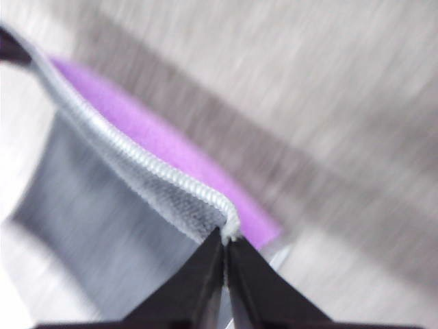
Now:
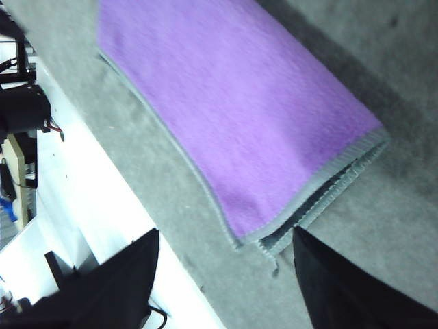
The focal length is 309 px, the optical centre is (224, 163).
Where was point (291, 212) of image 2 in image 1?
out of view
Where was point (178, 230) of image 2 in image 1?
out of view
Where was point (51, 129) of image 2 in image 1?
out of view
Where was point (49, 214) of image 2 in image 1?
out of view
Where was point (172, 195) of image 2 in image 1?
out of view
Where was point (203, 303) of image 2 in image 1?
out of view
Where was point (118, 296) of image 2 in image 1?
on the gripper
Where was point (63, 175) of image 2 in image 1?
out of view
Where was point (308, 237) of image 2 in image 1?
on the gripper
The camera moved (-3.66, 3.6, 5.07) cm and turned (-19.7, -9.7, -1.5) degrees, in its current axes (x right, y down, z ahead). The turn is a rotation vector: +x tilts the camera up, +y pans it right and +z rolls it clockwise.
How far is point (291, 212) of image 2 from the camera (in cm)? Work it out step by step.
Match in image 1: out of view, so can't triangulate
Depth ≈ 16.8 cm
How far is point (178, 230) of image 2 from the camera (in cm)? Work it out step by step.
Match in image 1: out of view, so can't triangulate
Depth ≈ 28.8 cm
